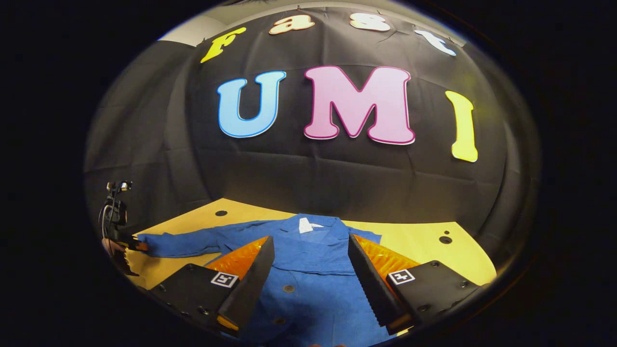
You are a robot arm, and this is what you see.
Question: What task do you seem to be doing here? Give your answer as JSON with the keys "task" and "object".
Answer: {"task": "folding or arranging clothing", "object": "blue long-sleeved garment"}

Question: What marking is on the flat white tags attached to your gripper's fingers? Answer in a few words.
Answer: Black-and-white square fiducial patterns

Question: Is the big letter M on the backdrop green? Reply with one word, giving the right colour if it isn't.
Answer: Pink

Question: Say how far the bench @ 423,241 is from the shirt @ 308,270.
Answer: approximately 38.9 cm

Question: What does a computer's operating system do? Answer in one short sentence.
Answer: It manages the hardware and lets other programs run.

